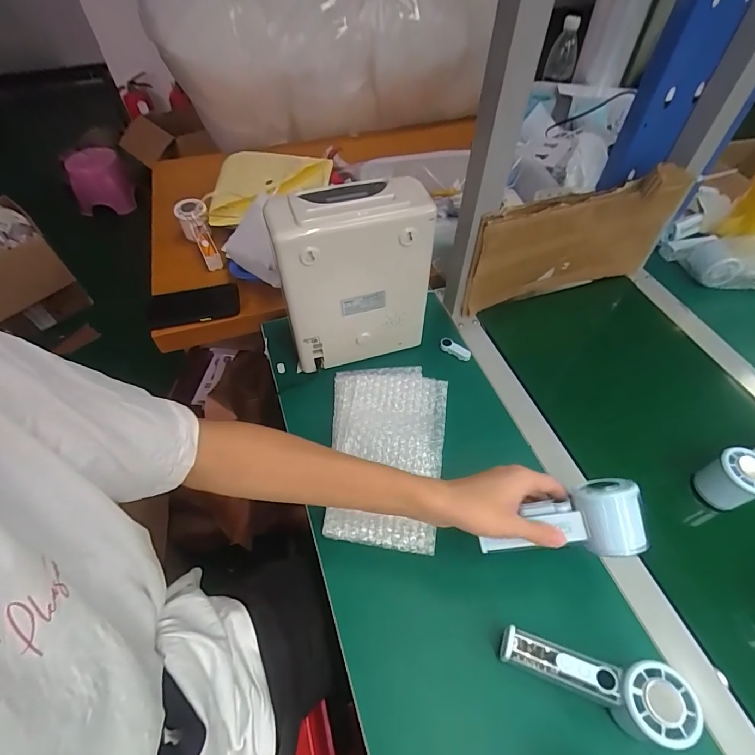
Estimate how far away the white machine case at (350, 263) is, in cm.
56.1
